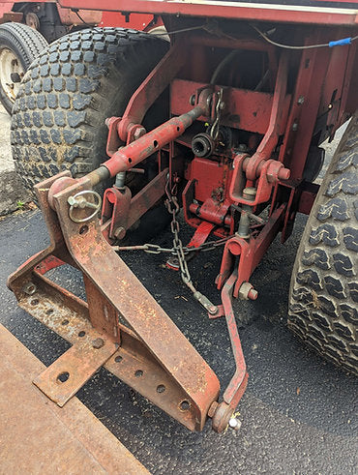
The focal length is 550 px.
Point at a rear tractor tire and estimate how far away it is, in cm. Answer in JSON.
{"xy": [83, 103], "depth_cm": 145.8}
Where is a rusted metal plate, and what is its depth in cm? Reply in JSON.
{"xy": [74, 368], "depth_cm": 113.5}
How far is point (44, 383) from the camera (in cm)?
107.5
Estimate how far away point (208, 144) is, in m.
1.363
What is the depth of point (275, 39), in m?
1.297
